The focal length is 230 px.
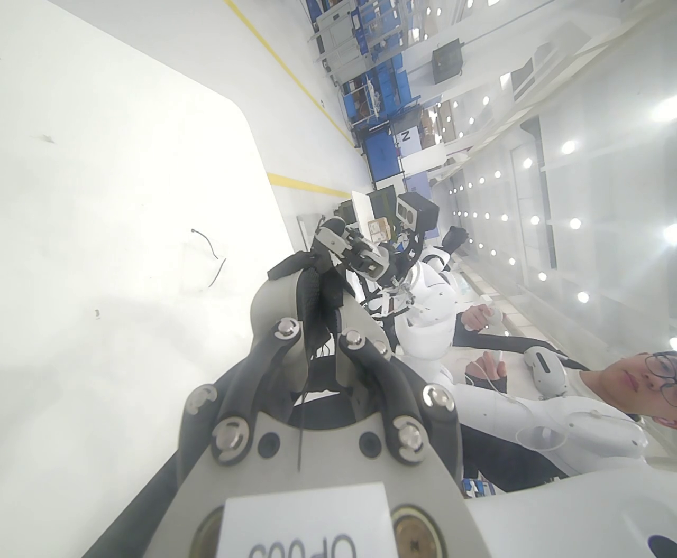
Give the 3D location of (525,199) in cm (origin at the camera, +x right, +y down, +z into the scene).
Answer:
(457.0, -177.8, 539.5)

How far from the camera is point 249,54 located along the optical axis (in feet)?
6.87

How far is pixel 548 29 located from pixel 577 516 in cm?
700.1

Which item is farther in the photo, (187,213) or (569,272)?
(569,272)

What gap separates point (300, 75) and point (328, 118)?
3.099 ft

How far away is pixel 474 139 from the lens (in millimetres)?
5737

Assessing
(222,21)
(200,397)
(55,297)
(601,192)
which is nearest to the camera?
(200,397)

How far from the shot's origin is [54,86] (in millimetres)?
284

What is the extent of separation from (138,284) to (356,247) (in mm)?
309

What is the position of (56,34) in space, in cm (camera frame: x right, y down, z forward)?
(-33.9, -30.5, 29.6)

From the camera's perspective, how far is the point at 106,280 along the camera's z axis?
294 millimetres

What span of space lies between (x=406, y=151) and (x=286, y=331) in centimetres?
684.5

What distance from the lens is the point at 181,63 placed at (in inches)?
54.11

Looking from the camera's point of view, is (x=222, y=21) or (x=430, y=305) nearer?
(x=430, y=305)

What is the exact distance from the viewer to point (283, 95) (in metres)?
2.55

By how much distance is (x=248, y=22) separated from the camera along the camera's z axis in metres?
2.18

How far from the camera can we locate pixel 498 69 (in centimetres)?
455.0
